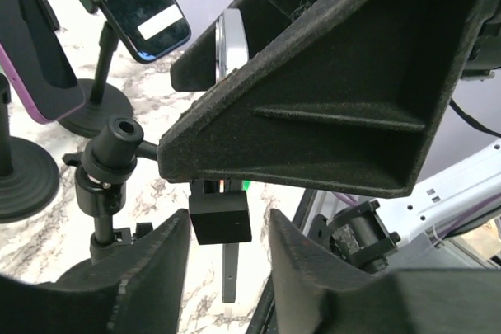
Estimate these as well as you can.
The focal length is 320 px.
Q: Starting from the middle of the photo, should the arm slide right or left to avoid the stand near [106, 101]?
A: Right
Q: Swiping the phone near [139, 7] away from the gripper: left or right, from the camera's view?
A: Left
